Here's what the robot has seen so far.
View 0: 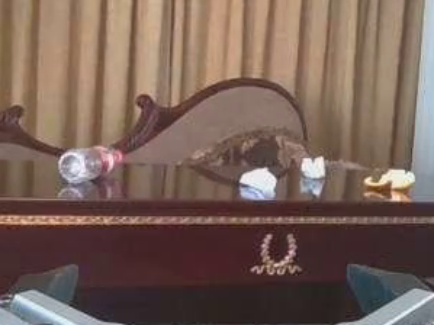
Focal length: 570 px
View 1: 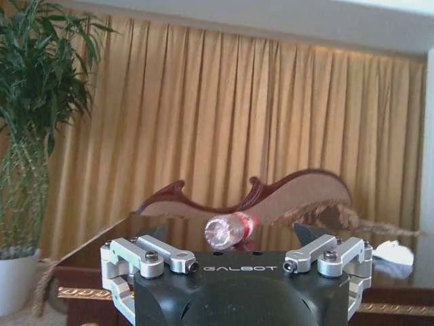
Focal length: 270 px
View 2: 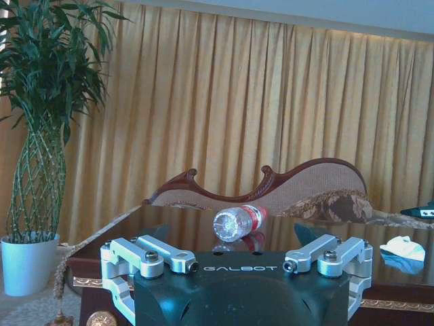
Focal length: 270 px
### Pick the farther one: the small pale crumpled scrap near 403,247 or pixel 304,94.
pixel 304,94

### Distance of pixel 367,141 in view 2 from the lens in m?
2.643 m

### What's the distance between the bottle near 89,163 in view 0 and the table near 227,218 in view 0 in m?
0.270 m

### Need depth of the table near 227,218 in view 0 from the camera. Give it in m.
0.995 m

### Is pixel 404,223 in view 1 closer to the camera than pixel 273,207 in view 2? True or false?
false

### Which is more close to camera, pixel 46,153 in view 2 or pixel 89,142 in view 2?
pixel 46,153 in view 2

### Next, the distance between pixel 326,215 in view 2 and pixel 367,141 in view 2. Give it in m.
1.327 m

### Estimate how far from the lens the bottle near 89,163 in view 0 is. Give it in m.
1.031 m

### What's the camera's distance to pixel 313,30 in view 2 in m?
2.600 m

